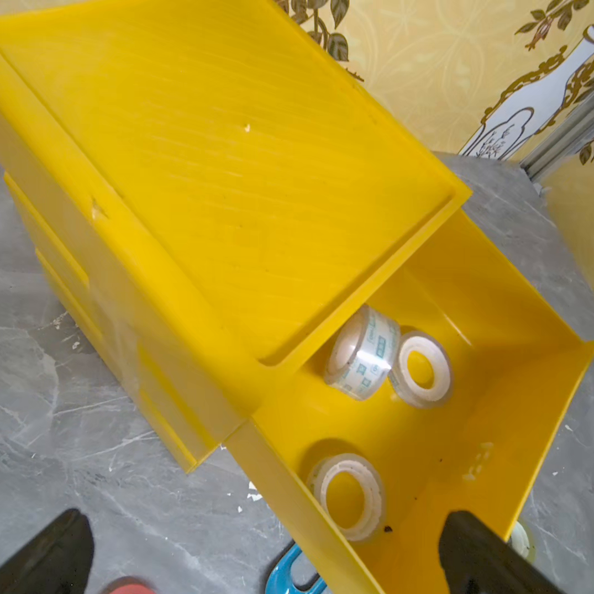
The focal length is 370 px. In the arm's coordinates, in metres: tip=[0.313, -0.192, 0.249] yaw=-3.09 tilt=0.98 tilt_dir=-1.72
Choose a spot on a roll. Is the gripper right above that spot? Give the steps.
Roll: pixel (366, 341)
Where the gripper would land: (176, 528)
Offset right in the image ≈ 0.072 m
Offset up in the image ≈ 0.080 m
Image right, in the arm's axes = (cos(yaw), sin(yaw)) = (cos(-3.09), sin(-3.09)) = (-0.999, -0.052)
Image up, in the arm's axes = (-sin(yaw), cos(yaw)) = (0.052, -0.999)
Move = offset right * image right + offset up * image up = 0.072 * (-0.999, -0.052) + 0.080 * (0.052, -0.999) = (-0.068, -0.084) m
Goal = tip + move = (0.313, -0.192) + (-0.068, -0.084) = (0.245, -0.276) m
Length of the move = sqrt((-0.068)^2 + (-0.084)^2) = 0.108 m
Lined up (within 0.02 m)? 0.108 >= 0.02, so no
